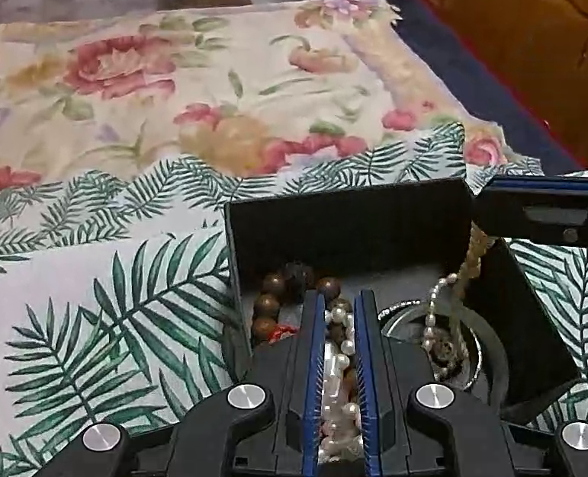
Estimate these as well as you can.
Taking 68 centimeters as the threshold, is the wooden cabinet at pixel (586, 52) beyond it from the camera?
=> yes
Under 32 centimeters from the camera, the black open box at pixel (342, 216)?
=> yes
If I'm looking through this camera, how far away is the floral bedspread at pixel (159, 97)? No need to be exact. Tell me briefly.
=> 88 centimeters or so.
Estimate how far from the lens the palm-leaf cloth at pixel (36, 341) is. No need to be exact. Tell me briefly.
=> 22 centimeters.
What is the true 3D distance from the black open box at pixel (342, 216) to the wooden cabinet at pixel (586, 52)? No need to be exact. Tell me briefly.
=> Somewhere around 142 centimeters.
